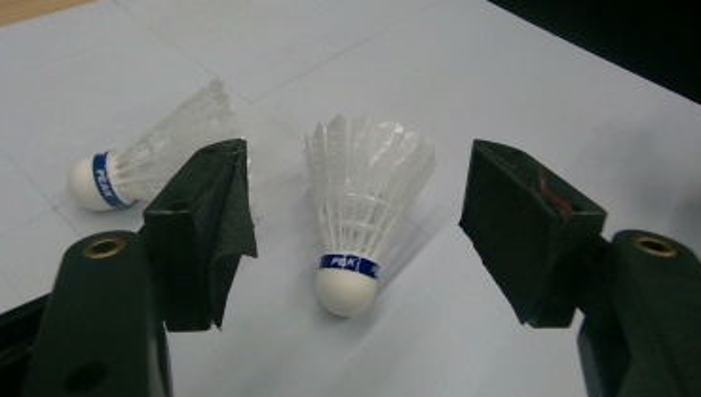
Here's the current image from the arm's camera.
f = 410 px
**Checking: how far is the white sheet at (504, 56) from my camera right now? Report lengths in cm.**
approximately 34.7 cm

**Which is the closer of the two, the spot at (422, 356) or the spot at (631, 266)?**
the spot at (631, 266)

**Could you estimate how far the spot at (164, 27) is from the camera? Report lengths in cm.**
approximately 28.5 cm

